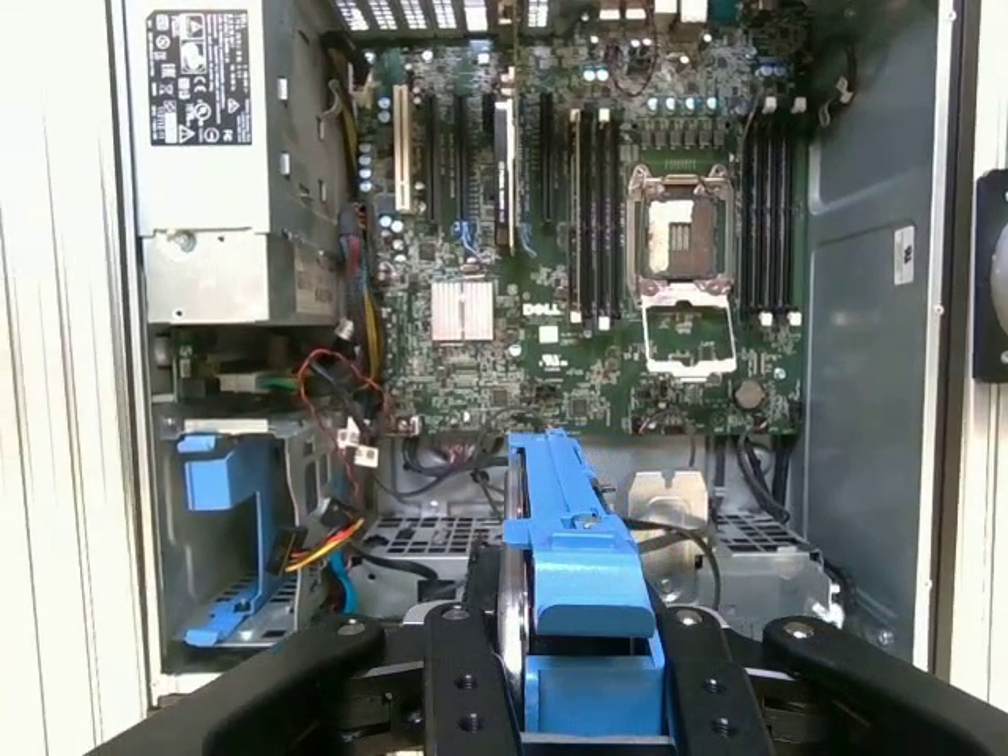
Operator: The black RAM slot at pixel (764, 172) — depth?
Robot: 44.4 cm
